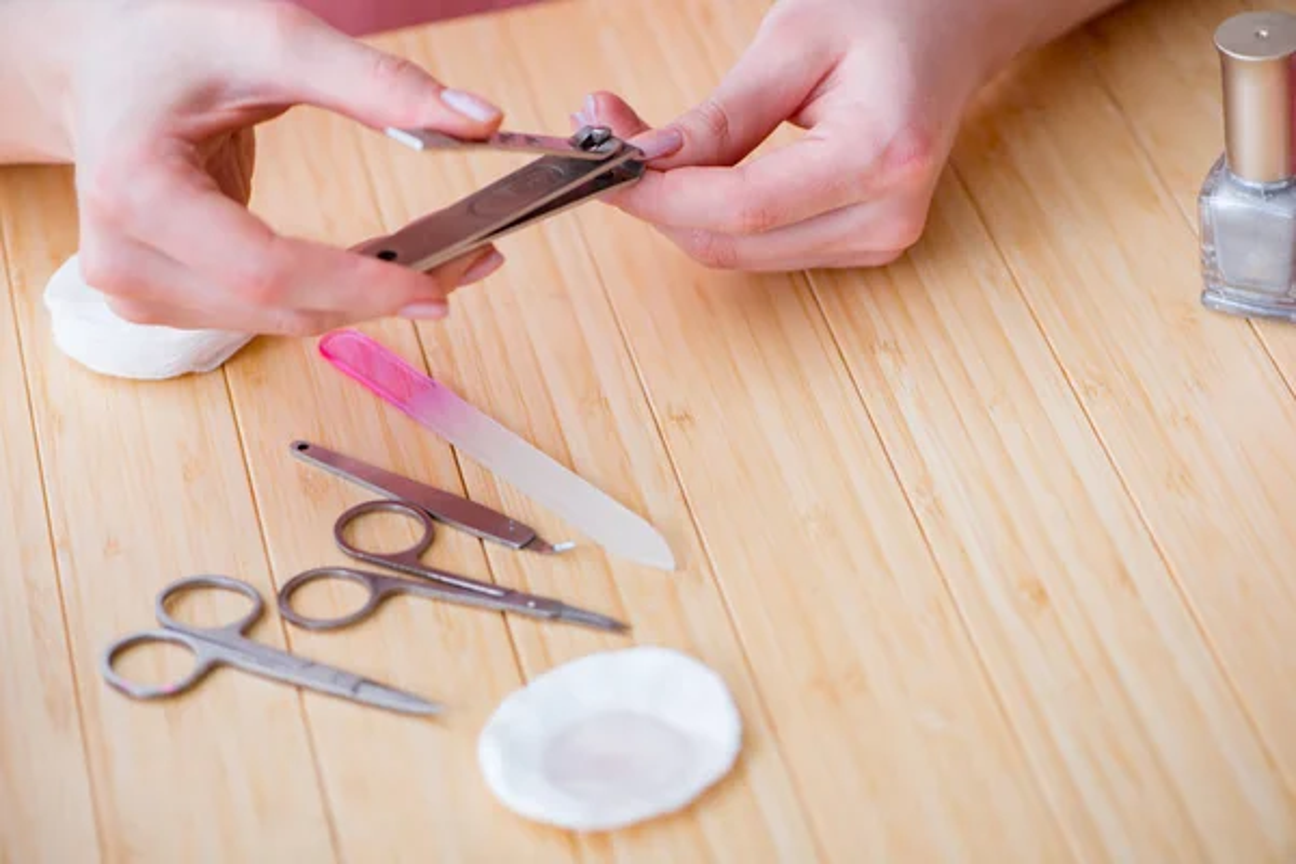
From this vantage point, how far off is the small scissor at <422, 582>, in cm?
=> 61.3
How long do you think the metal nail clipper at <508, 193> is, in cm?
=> 6.9
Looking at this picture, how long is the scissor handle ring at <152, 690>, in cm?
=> 2.6
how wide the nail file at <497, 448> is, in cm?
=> 1.0
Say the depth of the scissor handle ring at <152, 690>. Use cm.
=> 59.9
